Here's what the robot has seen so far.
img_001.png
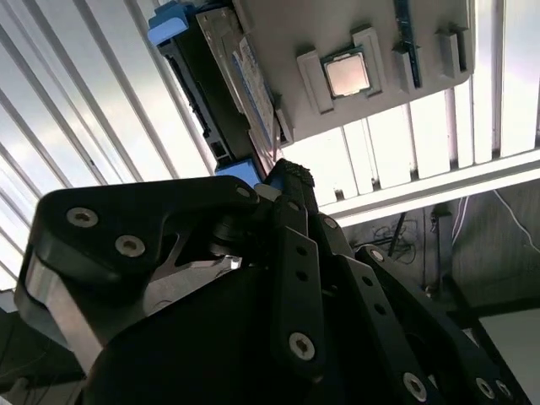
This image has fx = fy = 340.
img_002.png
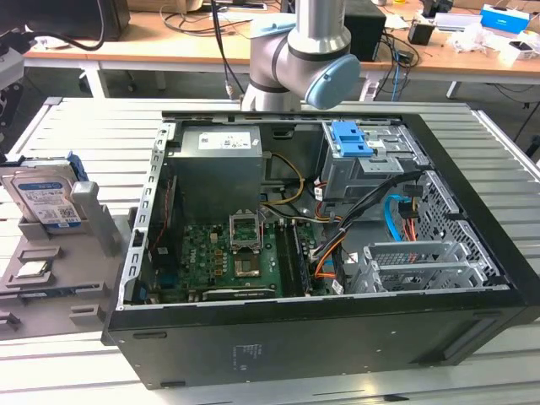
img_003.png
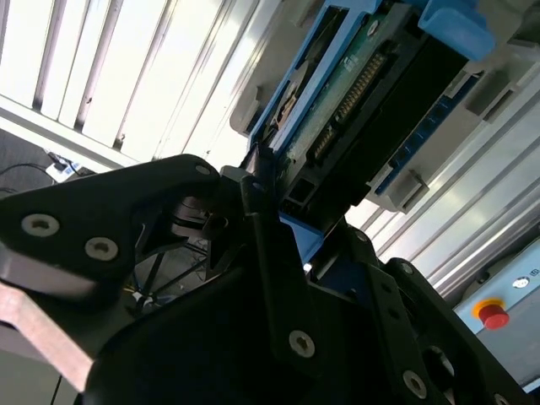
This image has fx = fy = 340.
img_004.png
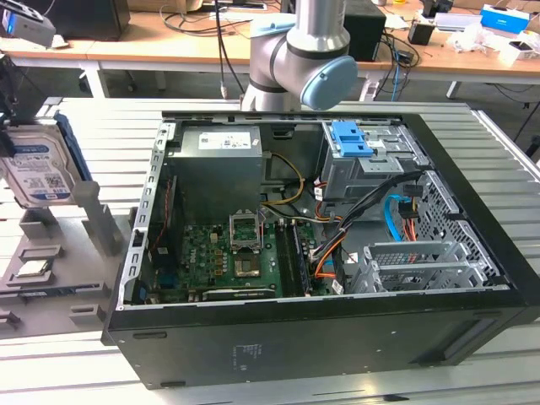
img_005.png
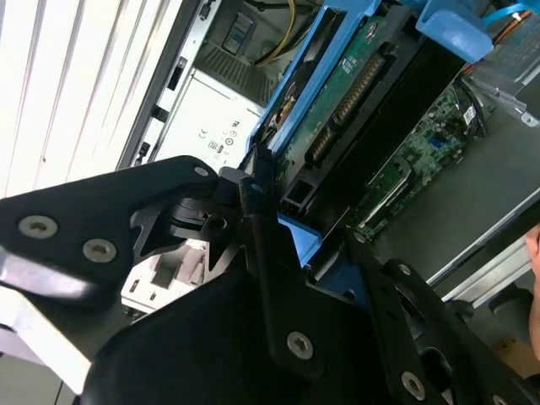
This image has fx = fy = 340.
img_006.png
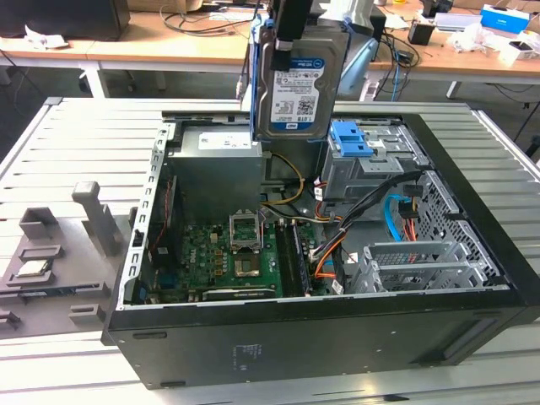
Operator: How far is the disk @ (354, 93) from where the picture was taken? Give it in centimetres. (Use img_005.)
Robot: 11.0 cm.
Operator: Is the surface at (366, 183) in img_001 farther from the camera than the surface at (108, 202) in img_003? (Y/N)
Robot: Y.
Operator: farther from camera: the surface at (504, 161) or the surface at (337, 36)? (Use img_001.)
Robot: The surface at (504, 161).
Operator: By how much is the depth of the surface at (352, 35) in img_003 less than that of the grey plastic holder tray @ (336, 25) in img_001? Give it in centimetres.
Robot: 14.6 cm.
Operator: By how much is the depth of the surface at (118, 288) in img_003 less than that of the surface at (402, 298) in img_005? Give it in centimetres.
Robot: 4.2 cm.
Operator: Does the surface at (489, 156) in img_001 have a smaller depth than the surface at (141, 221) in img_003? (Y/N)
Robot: N.
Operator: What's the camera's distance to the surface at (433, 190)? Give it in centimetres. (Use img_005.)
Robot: 44.7 cm.
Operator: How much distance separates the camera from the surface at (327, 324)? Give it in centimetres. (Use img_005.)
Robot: 7.8 cm.
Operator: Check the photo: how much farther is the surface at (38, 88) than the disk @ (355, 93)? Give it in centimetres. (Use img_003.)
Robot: 20.8 cm.
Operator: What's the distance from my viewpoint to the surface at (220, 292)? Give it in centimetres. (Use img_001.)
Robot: 7.7 cm.
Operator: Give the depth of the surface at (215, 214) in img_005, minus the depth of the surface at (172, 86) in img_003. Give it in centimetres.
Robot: -19.9 cm.
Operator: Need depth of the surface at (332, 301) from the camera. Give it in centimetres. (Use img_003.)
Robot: 8.8 cm.
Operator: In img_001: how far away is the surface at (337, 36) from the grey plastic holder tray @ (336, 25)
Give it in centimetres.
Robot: 0.8 cm.
